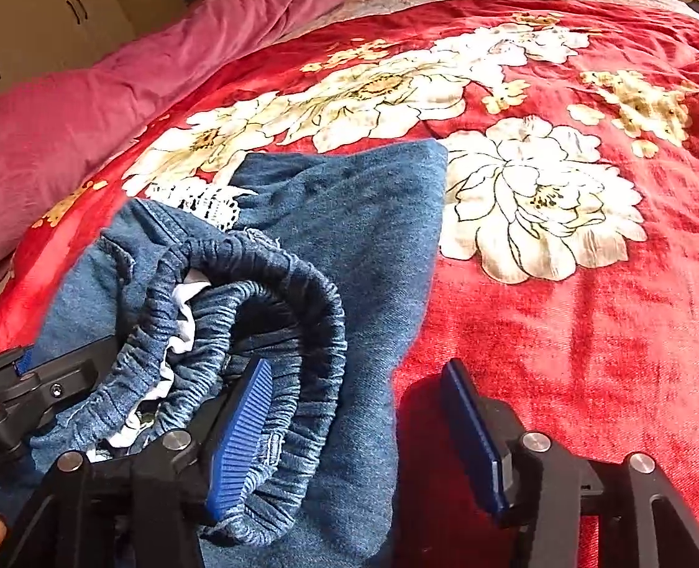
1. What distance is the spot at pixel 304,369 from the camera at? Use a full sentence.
Seen from the camera, the spot at pixel 304,369 lies at a depth of 10.5 cm.
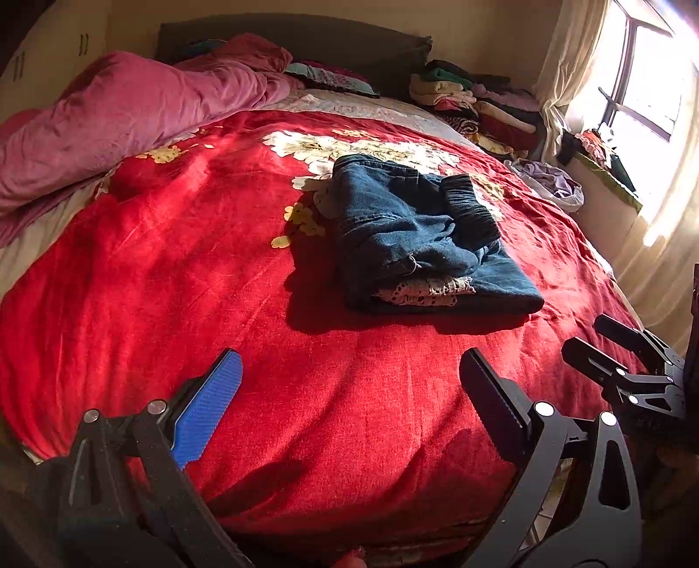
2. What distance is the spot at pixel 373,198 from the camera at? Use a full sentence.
Seen from the camera, the spot at pixel 373,198 lies at a depth of 21.3 cm.
